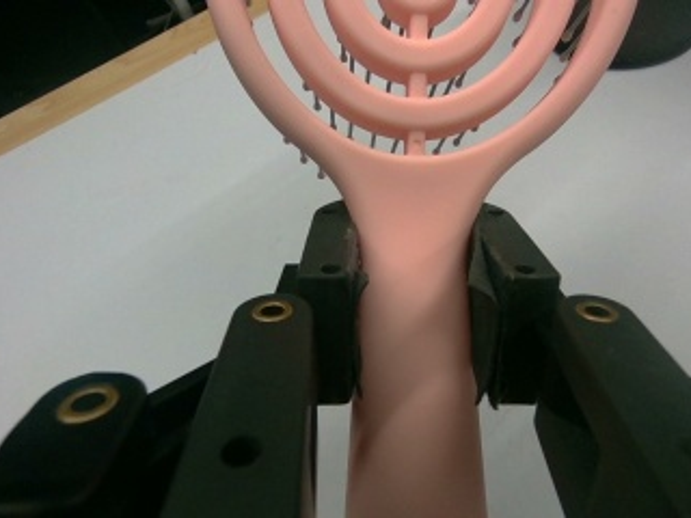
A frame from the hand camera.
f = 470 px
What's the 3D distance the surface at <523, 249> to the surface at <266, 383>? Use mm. The actual distance between the surface at <523, 249> and the surface at <266, 383> is close to 53 millimetres.
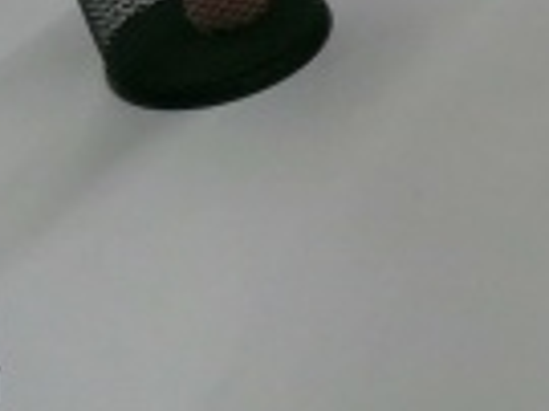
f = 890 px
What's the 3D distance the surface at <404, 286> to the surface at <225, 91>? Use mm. The actual distance between the surface at <404, 286> and the surface at <225, 91> is close to 112 millimetres.
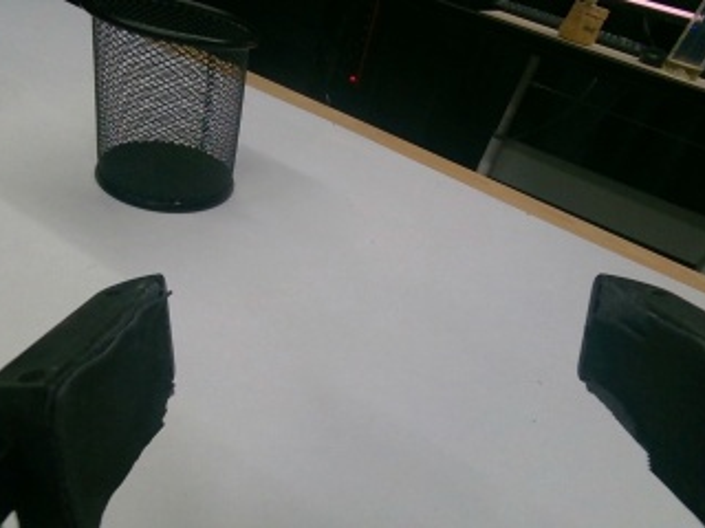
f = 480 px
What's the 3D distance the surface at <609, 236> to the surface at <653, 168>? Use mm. The actual distance between the surface at <609, 236> and the surface at <653, 168> is close to 1356 millimetres.
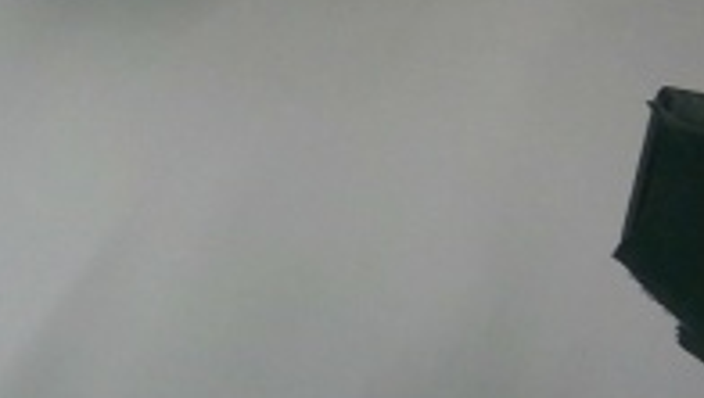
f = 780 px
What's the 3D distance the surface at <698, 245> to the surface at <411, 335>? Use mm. The actual distance between the surface at <698, 245> and the surface at <411, 335> is close to 81 millimetres.
